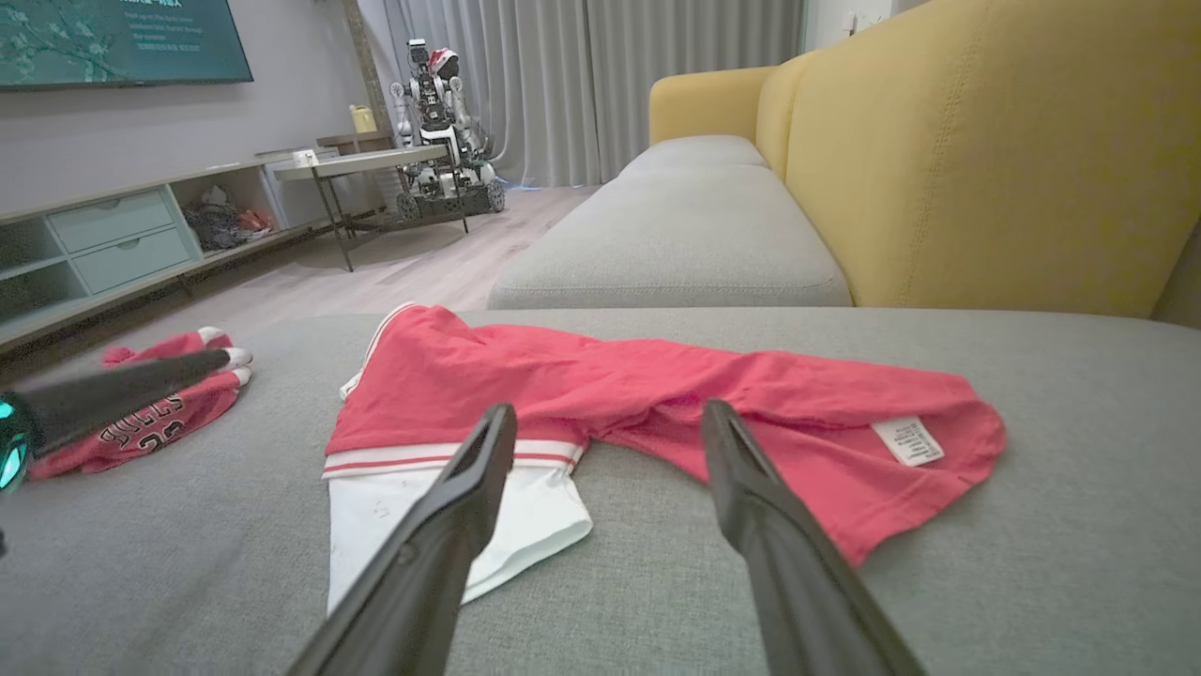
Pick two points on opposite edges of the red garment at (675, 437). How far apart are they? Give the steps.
Real size ≈ 38.5 cm
Edges: (349, 393), (981, 480)
Size in pixels = sqrt((981 - 349)^2 + (480 - 393)^2) = 638 px
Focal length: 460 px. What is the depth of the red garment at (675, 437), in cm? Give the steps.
Distance = focal length * real size / size in pixels = 460 * 38.5 / 638 = 27.8 cm
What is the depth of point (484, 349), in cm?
32.3
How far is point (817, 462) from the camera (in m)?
0.237
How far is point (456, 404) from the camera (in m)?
0.304
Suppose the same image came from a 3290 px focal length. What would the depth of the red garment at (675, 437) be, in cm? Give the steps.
Distance = focal length * real size / size in pixels = 3290 * 38.5 / 638 = 198.5 cm
